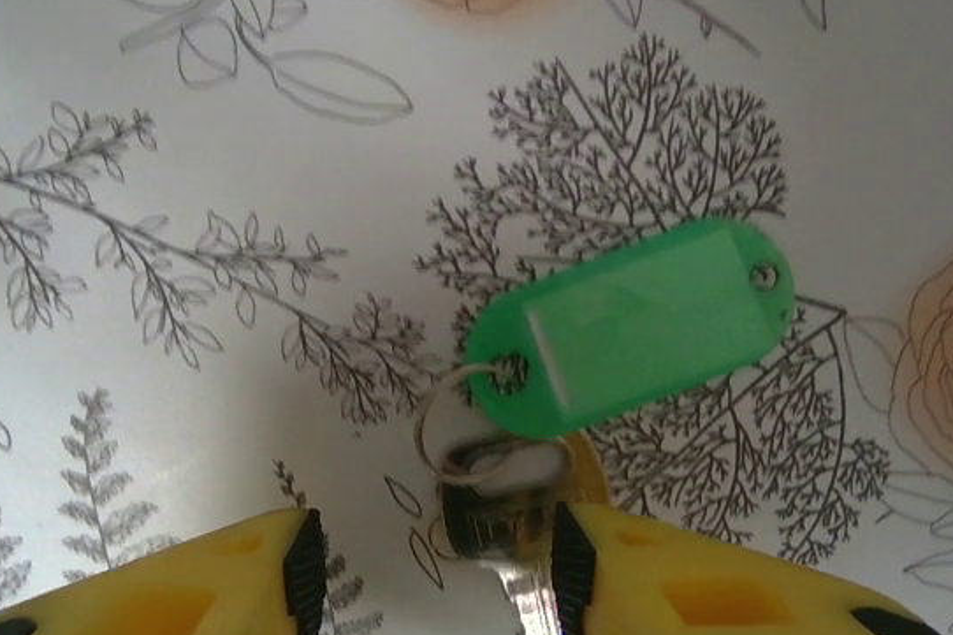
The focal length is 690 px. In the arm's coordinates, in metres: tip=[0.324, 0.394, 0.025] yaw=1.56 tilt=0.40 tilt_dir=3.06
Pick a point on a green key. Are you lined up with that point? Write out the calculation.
Green key: pixel (619, 333)
Where the gripper would land: (436, 512)
Gap right in the image ≈ 0.027 m
Gap up in the image ≈ 0.027 m
Image right, in the arm's axes = (cos(yaw), sin(yaw)) = (cos(1.56), sin(1.56)) = (0.011, 1.000)
Image up, in the arm's axes = (-sin(yaw), cos(yaw)) = (-1.000, 0.011)
Move = gap right × image right + gap up × image up = 0.027 × (0.011, 1.000) + 0.027 × (-1.000, 0.011) = (-0.027, 0.027) m
Target = tip + move = (0.324, 0.394) + (-0.027, 0.027) = (0.297, 0.421) m
Distance to move = √((-0.027)² + 0.027²) = 0.038 m
Lined up (within 0.02 m)? 0.038 ≥ 0.02, so no
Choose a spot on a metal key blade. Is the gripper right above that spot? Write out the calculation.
Metal key blade: pixel (528, 591)
Where the gripper would land: (436, 512)
Gap right in the image ≈ 0.014 m
Gap up in the image ≈ -0.013 m
Image right, in the arm's axes = (cos(yaw), sin(yaw)) = (cos(1.56), sin(1.56)) = (0.011, 1.000)
Image up, in the arm's axes = (-sin(yaw), cos(yaw)) = (-1.000, 0.011)
Move = gap right × image right + gap up × image up = 0.014 × (0.011, 1.000) + (-0.013) × (-1.000, 0.011) = (0.013, 0.014) m
Target = tip + move = (0.324, 0.394) + (0.013, 0.014) = (0.337, 0.408) m
Distance to move = √(0.013² + 0.014²) = 0.019 m
Lined up (within 0.02 m)? 0.019 < 0.02, so yes
